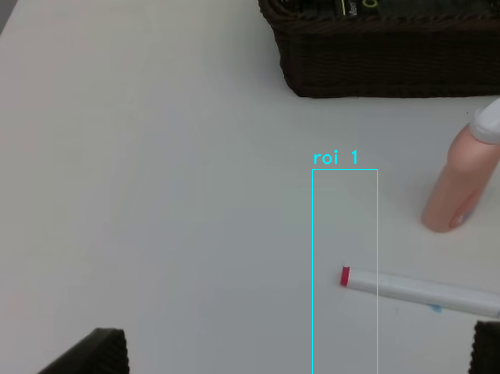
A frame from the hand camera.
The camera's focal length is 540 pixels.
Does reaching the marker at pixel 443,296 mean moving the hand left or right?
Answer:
right
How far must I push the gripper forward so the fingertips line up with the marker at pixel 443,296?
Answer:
about 0.247 metres
